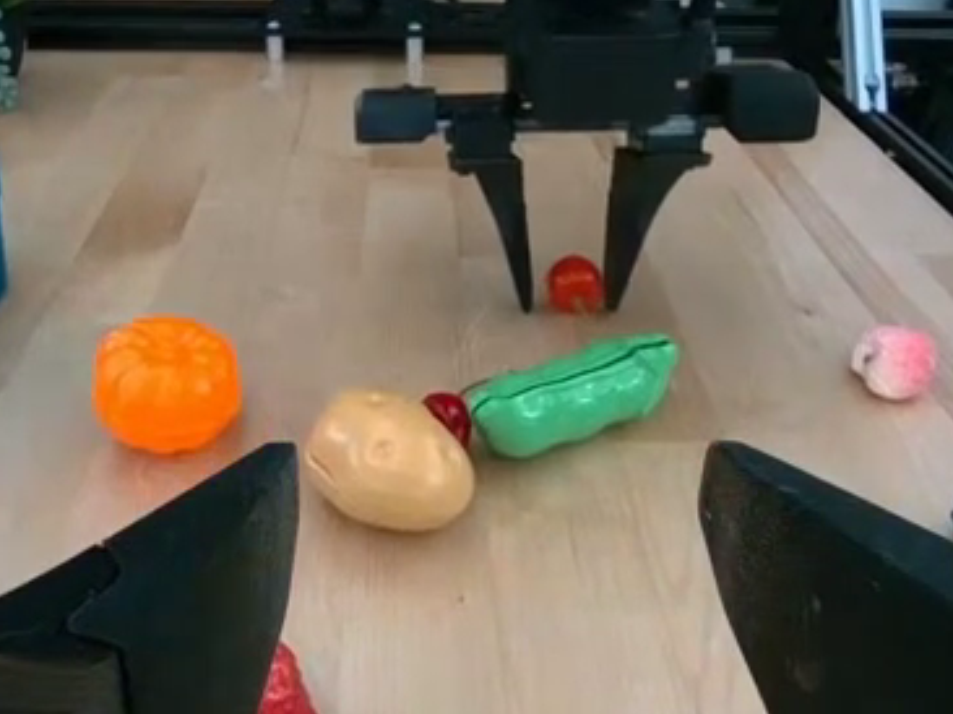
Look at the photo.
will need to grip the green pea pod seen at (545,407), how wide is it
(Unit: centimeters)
about 2.8 cm
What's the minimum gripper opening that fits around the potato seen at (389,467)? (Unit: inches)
about 2.1 in
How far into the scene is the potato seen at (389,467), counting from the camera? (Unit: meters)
about 0.261 m
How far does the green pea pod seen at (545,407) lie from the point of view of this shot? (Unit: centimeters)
about 29.1 cm
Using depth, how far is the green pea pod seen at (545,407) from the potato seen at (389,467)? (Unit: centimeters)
about 6.3 cm
